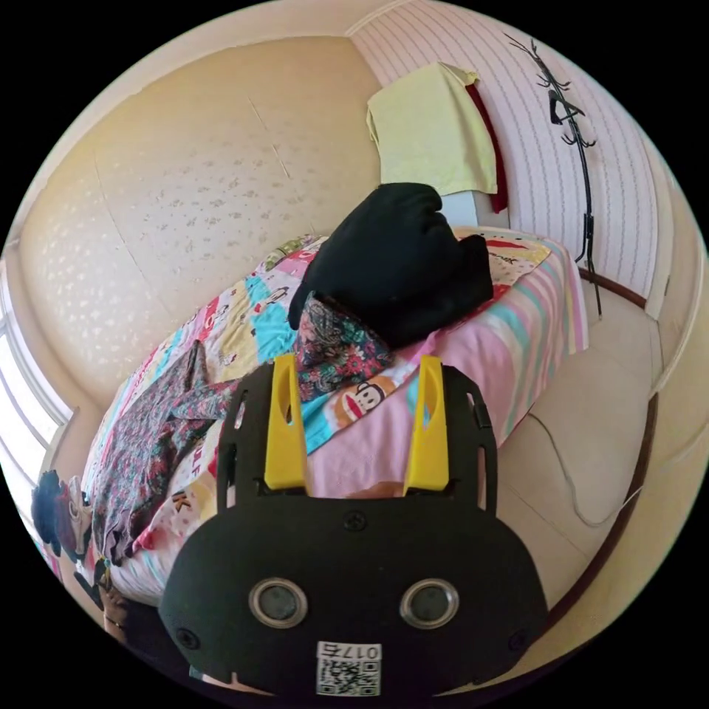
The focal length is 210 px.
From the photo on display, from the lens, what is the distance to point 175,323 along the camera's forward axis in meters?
1.331

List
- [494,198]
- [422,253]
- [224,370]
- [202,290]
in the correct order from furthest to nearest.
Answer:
[202,290] > [494,198] > [224,370] > [422,253]

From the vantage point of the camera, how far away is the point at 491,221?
3.404ft

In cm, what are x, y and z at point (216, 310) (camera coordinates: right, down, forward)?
(-88.4, -31.8, 113.7)

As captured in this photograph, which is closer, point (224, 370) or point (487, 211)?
point (224, 370)

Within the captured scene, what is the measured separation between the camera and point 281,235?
4.726ft

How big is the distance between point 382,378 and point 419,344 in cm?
7.2

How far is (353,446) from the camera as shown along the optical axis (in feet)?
0.685

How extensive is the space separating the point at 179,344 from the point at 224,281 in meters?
0.657

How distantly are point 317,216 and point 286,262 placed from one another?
0.657 m

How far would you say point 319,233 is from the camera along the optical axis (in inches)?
61.30

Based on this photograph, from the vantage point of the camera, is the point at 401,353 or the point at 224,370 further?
the point at 224,370

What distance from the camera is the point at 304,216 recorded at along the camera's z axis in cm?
143.4

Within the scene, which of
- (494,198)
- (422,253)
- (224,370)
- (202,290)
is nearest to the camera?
(422,253)

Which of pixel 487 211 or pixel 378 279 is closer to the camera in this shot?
pixel 378 279

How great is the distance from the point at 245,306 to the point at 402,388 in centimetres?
92.0

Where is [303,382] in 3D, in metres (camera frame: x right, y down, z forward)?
(-0.065, 0.028, 0.261)

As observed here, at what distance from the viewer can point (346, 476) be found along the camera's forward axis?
0.191m

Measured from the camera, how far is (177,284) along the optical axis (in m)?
1.220

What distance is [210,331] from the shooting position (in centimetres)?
86.8

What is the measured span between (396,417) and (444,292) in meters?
0.182

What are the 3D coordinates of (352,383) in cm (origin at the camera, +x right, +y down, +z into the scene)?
(-0.2, 3.0, 26.0)

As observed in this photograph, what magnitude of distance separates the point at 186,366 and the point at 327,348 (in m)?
0.669
